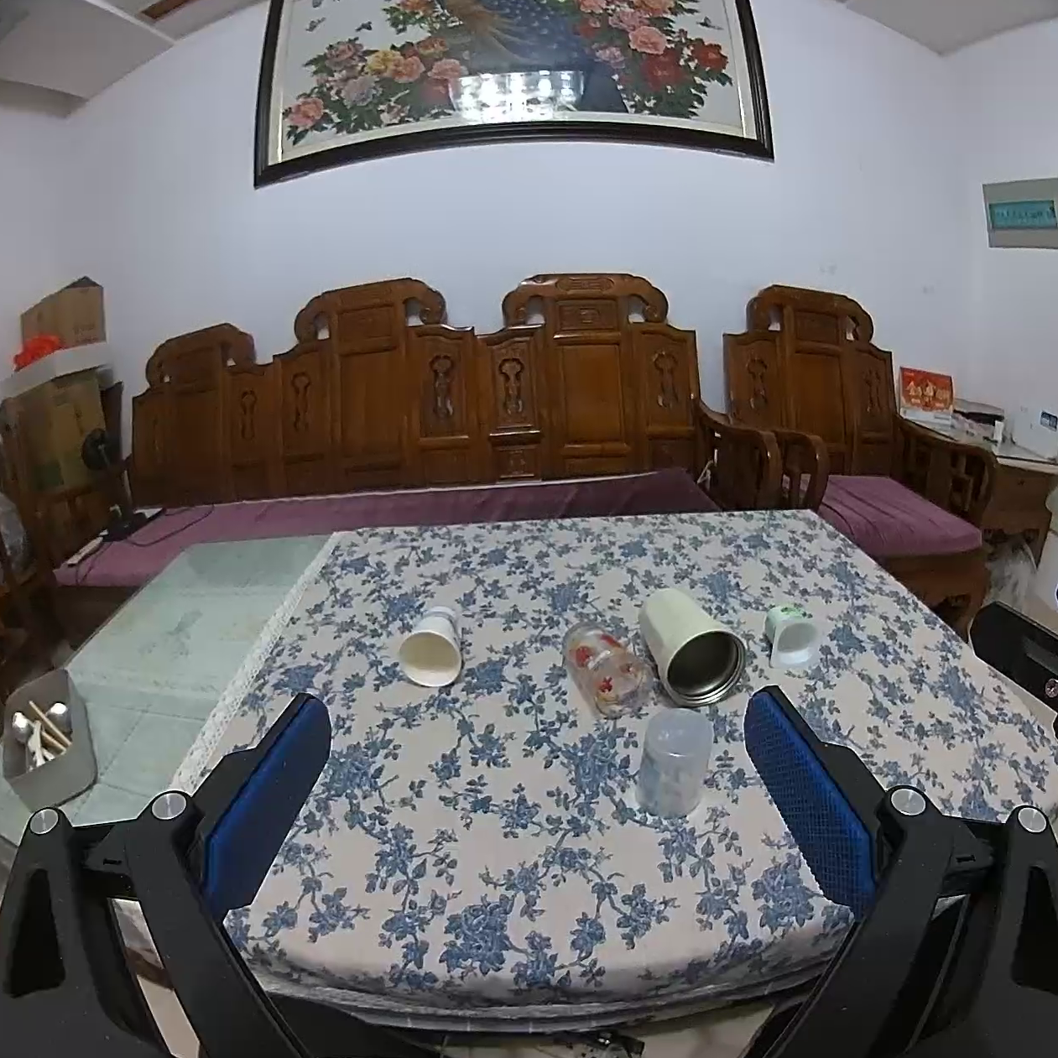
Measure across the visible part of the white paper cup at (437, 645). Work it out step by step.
Physical span ≈ 6.6 cm
Opposite edges: (400, 645), (460, 645)
Span in pixels = 460 - 400 = 60 px
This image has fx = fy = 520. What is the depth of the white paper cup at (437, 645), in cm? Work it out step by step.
Distance = focal length * physical span / span in pixels = 520 * 6.6 / 60 = 57.2 cm
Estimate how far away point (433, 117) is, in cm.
122.8
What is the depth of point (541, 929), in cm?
29.6
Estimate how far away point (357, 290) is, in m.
1.46
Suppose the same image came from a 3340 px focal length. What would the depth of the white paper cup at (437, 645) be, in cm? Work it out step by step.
Distance = focal length * physical span / span in pixels = 3340 * 6.6 / 60 = 367.4 cm
